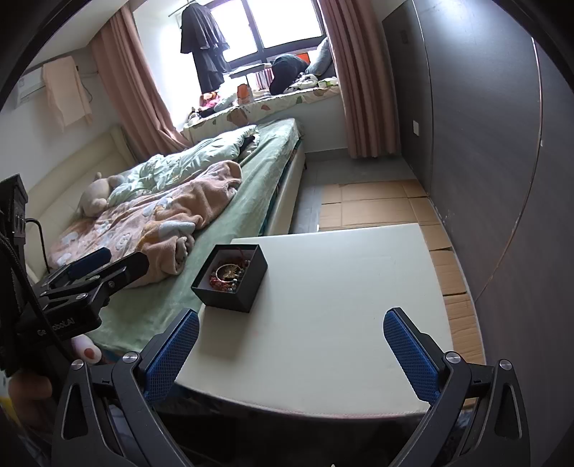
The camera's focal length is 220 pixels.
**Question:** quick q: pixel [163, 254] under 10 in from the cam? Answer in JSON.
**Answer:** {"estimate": false}

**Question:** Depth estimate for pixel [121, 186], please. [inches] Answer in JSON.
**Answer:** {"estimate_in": 45.5}

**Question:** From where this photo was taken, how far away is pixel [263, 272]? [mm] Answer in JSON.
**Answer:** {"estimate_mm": 429}

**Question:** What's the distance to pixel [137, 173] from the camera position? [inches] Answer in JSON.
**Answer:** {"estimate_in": 52.5}

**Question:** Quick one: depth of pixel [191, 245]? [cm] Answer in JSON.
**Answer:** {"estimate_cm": 55.7}

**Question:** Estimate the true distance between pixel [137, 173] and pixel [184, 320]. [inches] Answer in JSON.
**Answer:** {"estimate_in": 69.8}

